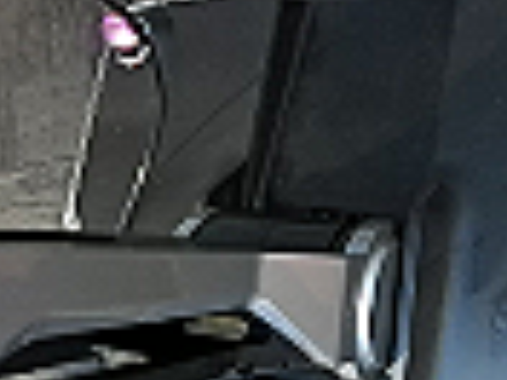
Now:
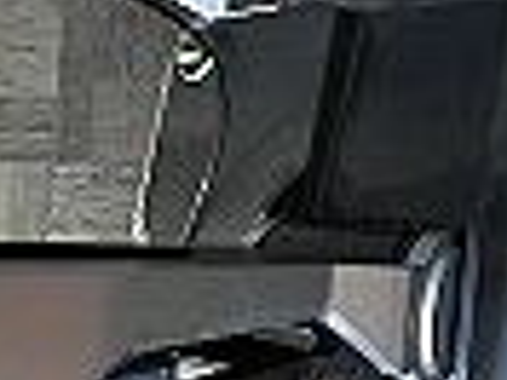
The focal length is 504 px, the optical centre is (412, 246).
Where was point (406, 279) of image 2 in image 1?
[342, 267]
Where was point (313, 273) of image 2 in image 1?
[241, 260]
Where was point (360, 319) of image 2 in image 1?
[291, 308]
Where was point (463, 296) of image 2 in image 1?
[405, 285]
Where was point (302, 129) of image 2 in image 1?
[243, 117]
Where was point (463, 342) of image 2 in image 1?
[403, 332]
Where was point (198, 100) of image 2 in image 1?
[135, 85]
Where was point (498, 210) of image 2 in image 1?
[440, 201]
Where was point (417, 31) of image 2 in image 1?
[363, 21]
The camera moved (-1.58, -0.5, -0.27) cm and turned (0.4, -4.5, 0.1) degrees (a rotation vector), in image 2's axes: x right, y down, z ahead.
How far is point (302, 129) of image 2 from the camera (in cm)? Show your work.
Same point in image 1: (243, 117)
Lens distortion: small
Corrected for the turn = (243, 117) rotated by (-0.4, 4.5, -0.1) degrees = (286, 124)
Disparity in x = 286 - 302 = -16 px
Pixels from centre = 286 - 412 = -126 px
Depth = (focal length · move right - pixels from centre · move ahead) / disparity = (504 · (-1.58) - (-126) · (-0.27)) / (-16) = (-796.32 - 34.02) / (-16) = -830.34 / (-16) = 51.9 cm
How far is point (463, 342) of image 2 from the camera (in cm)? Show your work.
Same point in image 1: (403, 332)
Lens distortion: small
Corrected for the turn = (403, 332) rotated by (-0.4, 4.5, -0.1) degrees = (443, 336)
Disparity in x = 443 - 463 = -20 px
Pixels from centre = 443 - 412 = 31 px
Depth = (focal length · move right - pixels from centre · move ahead) / disparity = (504 · (-1.58) - 31 · (-0.27)) / (-20) = (-796.32 - (-8.37)) / (-20) = -787.95 / (-20) = 39.4 cm
